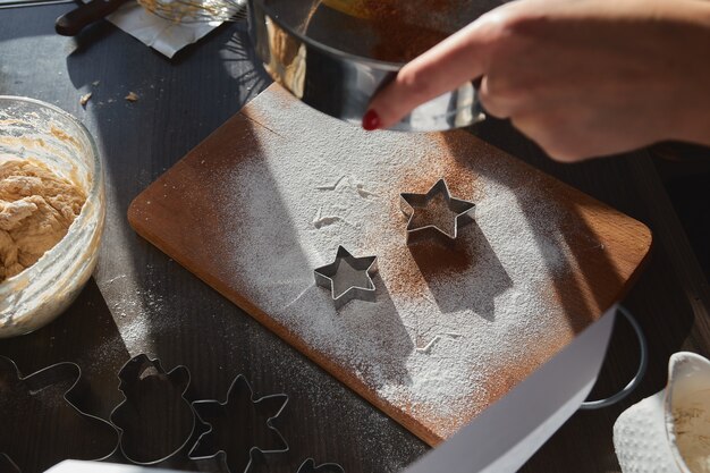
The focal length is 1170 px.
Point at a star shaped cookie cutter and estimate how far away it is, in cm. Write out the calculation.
Pixel: (436, 228)
Endpoints: (405, 214), (473, 211)
Span in pixels = sqrt((473 - 405)^2 + (214 - 211)^2) = 68 px
True span: about 4.8 cm
Depth = focal length * true span / span in pixels = 1170 * 4.8 / 68 = 82.6 cm
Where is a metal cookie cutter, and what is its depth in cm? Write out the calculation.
Pixel: (153, 411)
Endpoints: (152, 360), (154, 463)
Span in pixels = sqrt((154 - 152)^2 + (463 - 360)^2) = 103 px
True span: about 6.6 cm
Depth = focal length * true span / span in pixels = 1170 * 6.6 / 103 = 75.0 cm
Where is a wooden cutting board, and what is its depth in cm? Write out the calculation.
Pixel: (423, 289)
Endpoints: (146, 189), (600, 312)
Span in pixels = sqrt((600 - 146)^2 + (312 - 189)^2) = 470 px
True span: about 32.9 cm
Depth = focal length * true span / span in pixels = 1170 * 32.9 / 470 = 81.9 cm
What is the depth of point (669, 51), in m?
0.580
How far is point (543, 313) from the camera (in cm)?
78.9
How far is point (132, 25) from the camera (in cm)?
95.5
